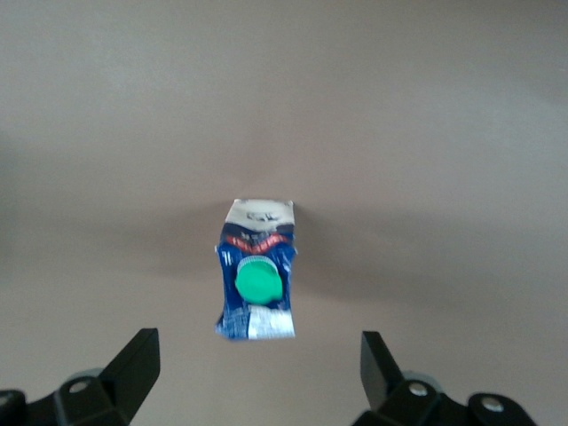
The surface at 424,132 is 0.000 m above the table.
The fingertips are 0.287 m off the table.
